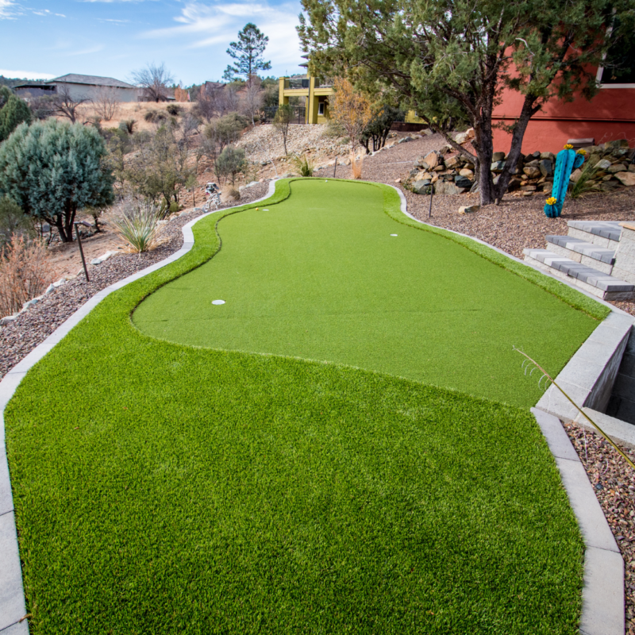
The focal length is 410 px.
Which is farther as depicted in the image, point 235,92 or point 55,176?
point 235,92

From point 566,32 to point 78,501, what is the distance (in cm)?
934

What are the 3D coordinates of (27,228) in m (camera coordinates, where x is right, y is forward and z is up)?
(-7.38, 10.41, 2.25)

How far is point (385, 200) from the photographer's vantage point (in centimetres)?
994

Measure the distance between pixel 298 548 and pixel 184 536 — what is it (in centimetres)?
51

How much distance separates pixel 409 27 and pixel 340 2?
52.9 inches

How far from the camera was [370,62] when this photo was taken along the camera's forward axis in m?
7.97

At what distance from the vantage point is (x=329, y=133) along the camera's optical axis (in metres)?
21.3

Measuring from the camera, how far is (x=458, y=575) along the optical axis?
1719mm

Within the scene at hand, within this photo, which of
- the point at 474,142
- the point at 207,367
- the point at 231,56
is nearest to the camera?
the point at 207,367

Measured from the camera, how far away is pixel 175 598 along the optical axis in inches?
63.1

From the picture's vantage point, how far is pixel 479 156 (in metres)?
8.34

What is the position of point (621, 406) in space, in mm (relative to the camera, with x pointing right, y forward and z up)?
(2939, 3953, -854)

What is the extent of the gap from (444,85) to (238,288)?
19.5ft

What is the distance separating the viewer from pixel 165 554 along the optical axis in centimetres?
175

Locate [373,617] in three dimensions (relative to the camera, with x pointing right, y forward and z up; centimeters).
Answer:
(21, 157, -115)

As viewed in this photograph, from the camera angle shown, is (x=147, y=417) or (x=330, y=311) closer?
(x=147, y=417)

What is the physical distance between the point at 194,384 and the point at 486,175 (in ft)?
25.8

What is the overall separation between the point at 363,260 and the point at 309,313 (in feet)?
6.19

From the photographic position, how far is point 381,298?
4.40 metres

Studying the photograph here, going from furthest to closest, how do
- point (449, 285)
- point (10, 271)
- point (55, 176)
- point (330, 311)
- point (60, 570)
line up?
point (55, 176)
point (10, 271)
point (449, 285)
point (330, 311)
point (60, 570)

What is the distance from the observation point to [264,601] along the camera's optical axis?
160 centimetres

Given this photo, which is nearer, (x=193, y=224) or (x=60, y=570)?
(x=60, y=570)
